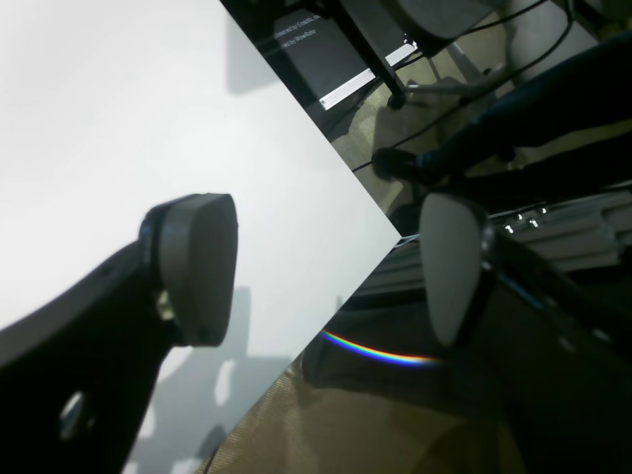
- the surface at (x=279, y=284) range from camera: 25.1 cm
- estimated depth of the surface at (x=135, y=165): 22.9 cm
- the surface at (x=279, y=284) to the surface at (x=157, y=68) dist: 16.4 cm
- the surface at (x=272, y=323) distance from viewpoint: 24.3 cm
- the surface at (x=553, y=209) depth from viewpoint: 37.7 cm
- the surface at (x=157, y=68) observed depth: 24.6 cm
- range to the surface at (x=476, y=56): 133.5 cm
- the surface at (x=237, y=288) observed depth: 23.8 cm
